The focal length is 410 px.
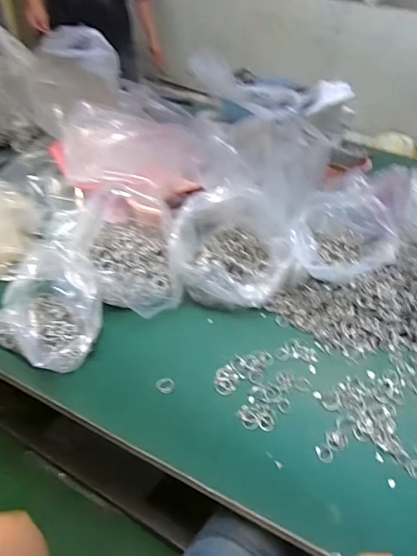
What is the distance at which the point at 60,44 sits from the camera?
3.716ft

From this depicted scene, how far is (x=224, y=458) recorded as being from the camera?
48.9 centimetres

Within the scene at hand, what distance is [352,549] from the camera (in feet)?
1.297

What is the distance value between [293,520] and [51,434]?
943mm

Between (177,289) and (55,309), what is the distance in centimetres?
18.3

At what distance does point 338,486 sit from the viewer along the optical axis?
0.447 m

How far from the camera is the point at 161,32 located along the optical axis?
2.532 meters

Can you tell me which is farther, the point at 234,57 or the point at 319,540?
the point at 234,57

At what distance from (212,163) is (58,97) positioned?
14.48 inches

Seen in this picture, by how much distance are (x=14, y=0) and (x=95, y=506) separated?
8.219ft

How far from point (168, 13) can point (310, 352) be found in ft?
7.989

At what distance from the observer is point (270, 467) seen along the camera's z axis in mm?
470

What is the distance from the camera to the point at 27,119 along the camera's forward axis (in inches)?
44.66

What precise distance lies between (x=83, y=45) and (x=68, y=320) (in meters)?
0.843

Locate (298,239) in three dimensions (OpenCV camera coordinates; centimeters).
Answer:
(13.8, -5.6, 60.7)

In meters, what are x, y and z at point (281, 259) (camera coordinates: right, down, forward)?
(0.125, -0.027, 0.678)

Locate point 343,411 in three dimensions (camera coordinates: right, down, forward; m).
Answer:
(0.185, 0.184, 0.528)

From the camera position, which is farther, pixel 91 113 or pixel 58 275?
pixel 91 113

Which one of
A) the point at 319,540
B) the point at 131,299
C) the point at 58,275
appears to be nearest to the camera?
the point at 319,540

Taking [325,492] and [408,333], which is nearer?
[325,492]

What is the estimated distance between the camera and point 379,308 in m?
0.632

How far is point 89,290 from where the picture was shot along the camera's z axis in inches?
24.02

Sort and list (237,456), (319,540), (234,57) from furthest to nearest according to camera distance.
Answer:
(234,57) > (237,456) > (319,540)
